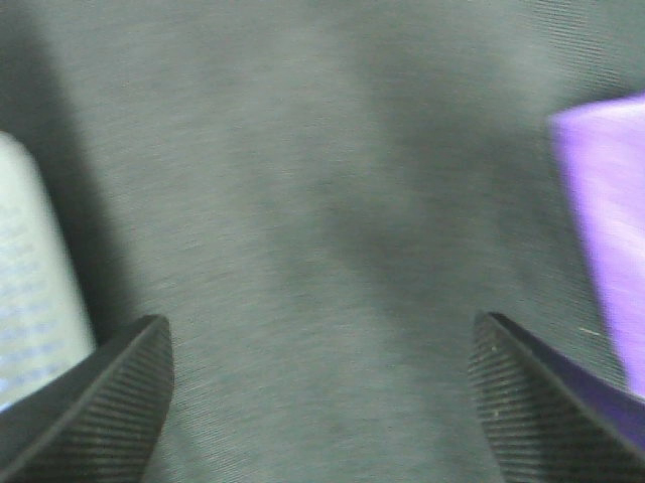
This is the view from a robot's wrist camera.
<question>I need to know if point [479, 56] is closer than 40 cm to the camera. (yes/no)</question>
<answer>yes</answer>
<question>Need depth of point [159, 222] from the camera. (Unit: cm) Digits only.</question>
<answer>28.4</answer>
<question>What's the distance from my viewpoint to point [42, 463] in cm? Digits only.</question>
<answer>6.6</answer>
